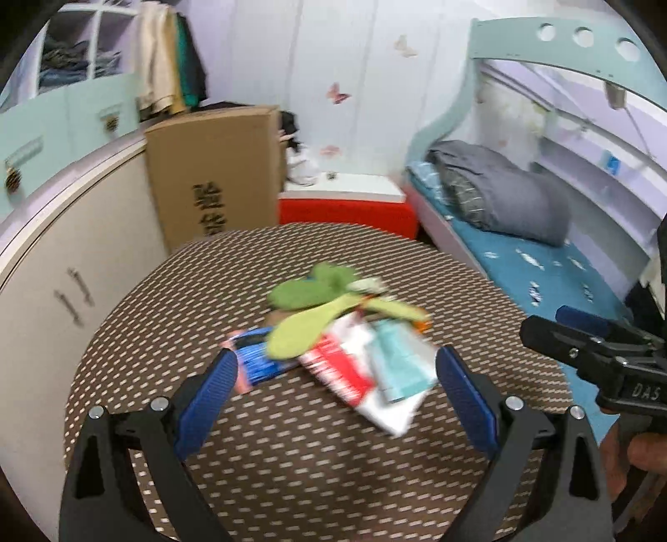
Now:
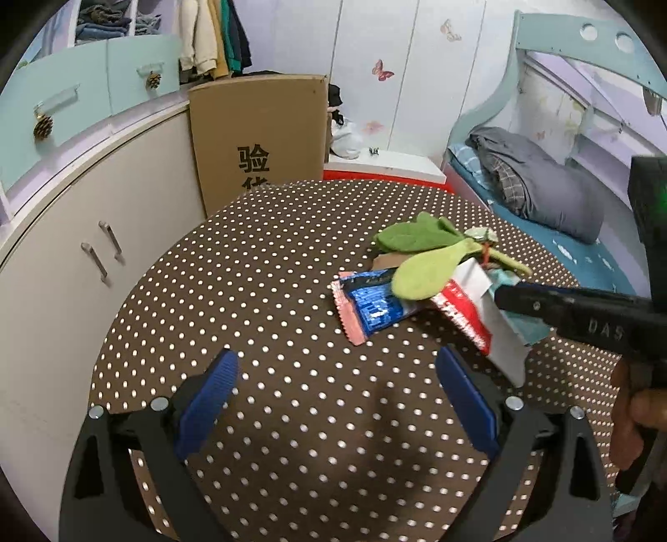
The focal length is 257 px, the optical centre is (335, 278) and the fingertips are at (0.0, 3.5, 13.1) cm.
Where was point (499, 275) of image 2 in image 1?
[382, 326]
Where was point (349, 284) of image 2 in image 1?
[240, 342]
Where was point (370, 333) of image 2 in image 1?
[252, 385]
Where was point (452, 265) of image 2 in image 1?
[325, 323]
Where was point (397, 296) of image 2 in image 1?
[270, 355]
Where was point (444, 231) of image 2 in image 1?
[332, 286]
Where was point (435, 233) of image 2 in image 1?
[321, 289]
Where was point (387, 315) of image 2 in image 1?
[268, 369]
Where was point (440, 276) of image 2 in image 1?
[313, 334]
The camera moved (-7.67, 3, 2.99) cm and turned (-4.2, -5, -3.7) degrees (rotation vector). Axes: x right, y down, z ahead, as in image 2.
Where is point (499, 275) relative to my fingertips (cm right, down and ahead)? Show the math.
Match in image 1: (382, 326)
Lens distortion: too large to triangulate
Depth by eye ≈ 17.5 cm
Right of the camera ≈ 13.1 cm
Down from the camera ≈ -0.2 cm
From the fingertips = (right, down, depth) − fingertips = (13.1, -0.2, 17.5) − (0.0, 3.5, 13.1) = (13.1, -3.7, 4.4) cm
Between the fingers? no
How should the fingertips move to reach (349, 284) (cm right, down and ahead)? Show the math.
Match in image 1: (240, 342)
Lens distortion: too large to triangulate
Depth by eye ≈ 18.5 cm
Right of the camera = (x − centre x) × depth ÷ focal length = (349 − 335) × 18.5 ÷ 257 = 1.0 cm
Down from the camera = (y − centre y) × depth ÷ focal length = (284 − 278) × 18.5 ÷ 257 = 0.4 cm
From the fingertips = (right, down, depth) − fingertips = (1.0, 0.4, 18.5) − (0.0, 3.5, 13.1) = (1.0, -3.1, 5.4) cm
Between the fingers? no
